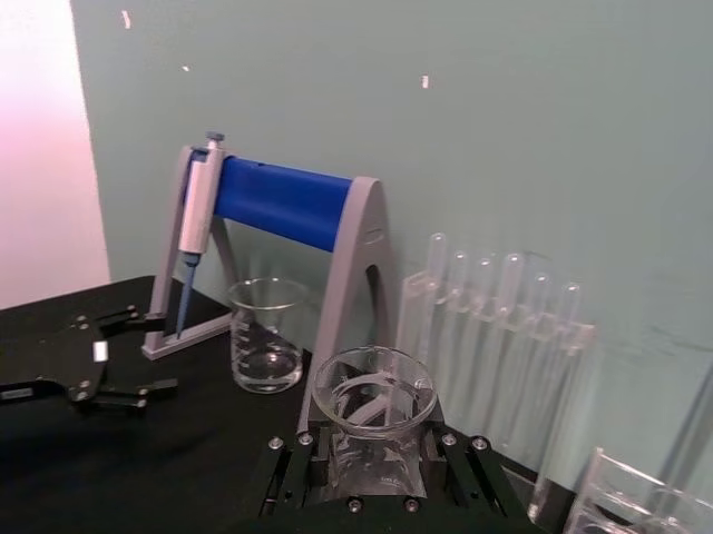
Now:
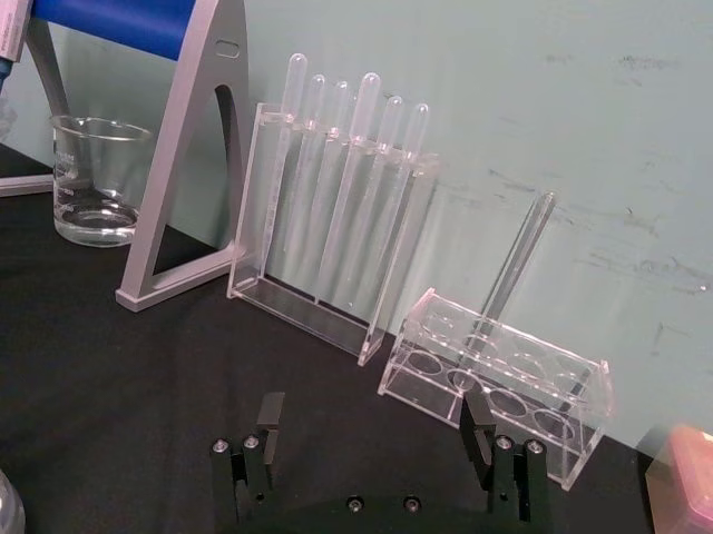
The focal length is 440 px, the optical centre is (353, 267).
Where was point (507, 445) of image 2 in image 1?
on the gripper
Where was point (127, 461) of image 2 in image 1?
out of view
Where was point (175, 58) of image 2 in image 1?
[331, 250]
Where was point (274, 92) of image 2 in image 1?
[413, 249]
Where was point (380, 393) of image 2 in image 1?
out of view
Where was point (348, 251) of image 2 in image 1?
[498, 399]
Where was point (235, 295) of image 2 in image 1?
hidden
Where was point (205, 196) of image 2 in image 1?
[353, 336]
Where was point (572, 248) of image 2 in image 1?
out of view
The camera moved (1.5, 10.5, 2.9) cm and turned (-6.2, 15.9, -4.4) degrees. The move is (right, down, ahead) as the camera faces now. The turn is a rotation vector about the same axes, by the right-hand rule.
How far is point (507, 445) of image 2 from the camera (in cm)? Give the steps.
Match in image 1: it moves with the camera, so can't triangulate
Depth by eye ≈ 13.7 cm
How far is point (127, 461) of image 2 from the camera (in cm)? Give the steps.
Match in image 1: out of view, so can't triangulate
Depth by eye ≈ 24.9 cm
